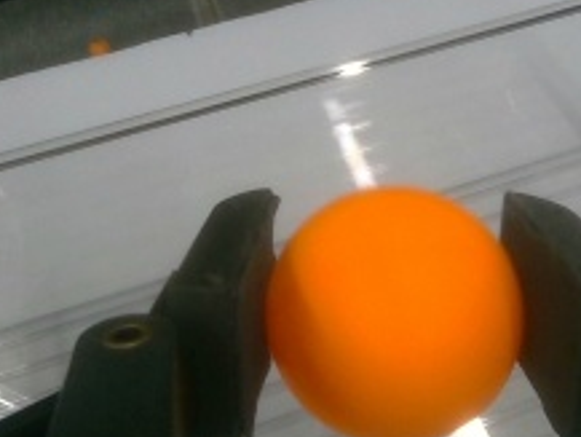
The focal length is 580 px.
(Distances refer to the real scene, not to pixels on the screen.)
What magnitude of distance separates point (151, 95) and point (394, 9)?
0.377 ft

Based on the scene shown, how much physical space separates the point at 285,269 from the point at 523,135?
160 mm

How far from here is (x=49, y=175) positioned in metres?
0.221

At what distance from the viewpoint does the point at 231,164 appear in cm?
21.6

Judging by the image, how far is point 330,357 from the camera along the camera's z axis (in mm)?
76

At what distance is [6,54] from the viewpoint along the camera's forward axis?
118.7 centimetres

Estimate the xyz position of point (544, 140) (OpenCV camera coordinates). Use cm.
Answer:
(9.5, -2.9, 21.0)

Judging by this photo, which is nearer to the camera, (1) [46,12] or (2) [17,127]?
(2) [17,127]

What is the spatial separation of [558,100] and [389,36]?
0.254 feet

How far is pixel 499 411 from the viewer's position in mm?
165

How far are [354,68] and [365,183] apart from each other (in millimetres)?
67

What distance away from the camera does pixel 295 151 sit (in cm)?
21.7

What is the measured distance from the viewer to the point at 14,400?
0.595ft

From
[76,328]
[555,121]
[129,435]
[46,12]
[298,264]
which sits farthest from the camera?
[46,12]

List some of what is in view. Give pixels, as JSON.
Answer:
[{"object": "clear plastic tray", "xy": [574, 25]}, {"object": "orange ball", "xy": [389, 317]}]

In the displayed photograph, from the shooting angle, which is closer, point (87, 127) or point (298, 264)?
point (298, 264)

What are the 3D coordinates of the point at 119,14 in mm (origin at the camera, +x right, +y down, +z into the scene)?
(-354, -425, 1221)

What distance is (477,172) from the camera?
20.6cm
